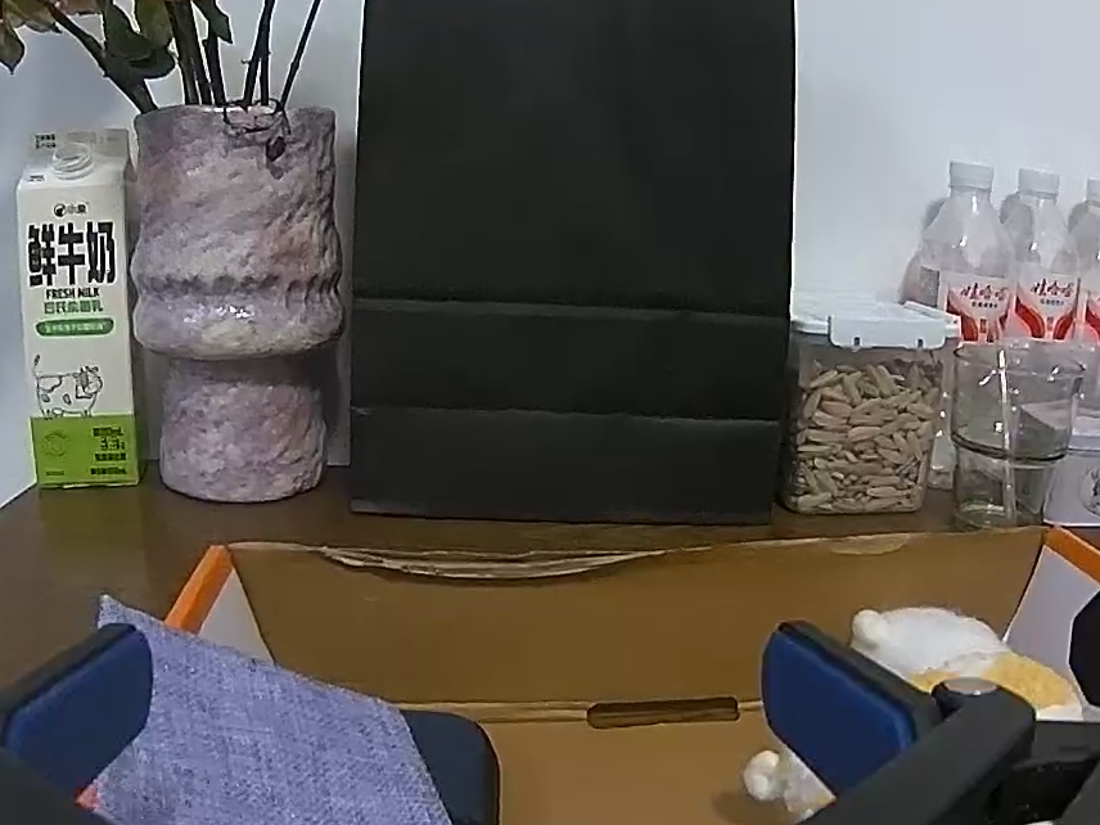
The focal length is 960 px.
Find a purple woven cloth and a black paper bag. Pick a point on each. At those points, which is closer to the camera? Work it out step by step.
Purple woven cloth: at (262, 778), depth: about 21.7 cm
Black paper bag: at (577, 145), depth: about 53.4 cm
Comparison: 21.7 < 53.4
Closer to the camera: purple woven cloth
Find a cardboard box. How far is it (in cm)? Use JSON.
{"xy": [605, 672], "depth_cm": 34.9}
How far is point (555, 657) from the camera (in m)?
0.35
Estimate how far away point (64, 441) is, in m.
0.60
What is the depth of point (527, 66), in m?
0.53
